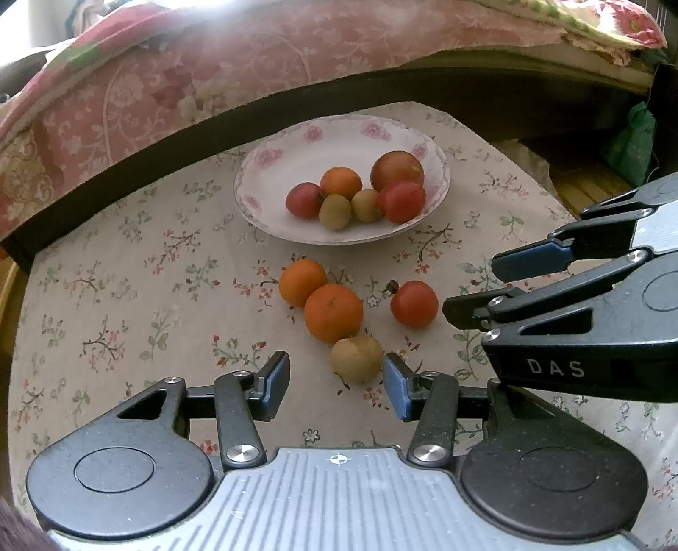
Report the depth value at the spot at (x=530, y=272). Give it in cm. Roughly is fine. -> around 15 cm
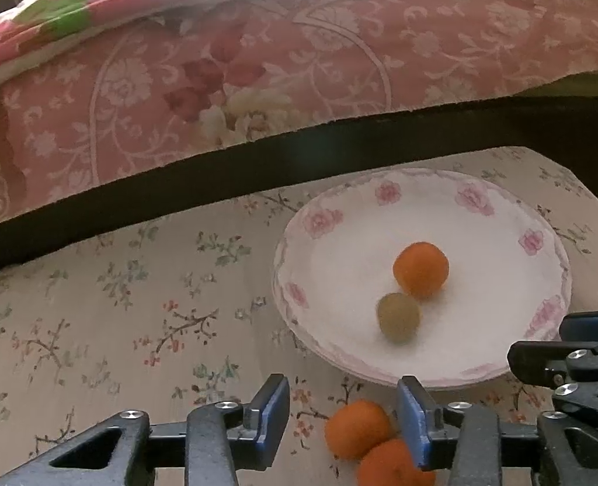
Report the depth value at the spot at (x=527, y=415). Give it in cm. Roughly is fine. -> around 20 cm
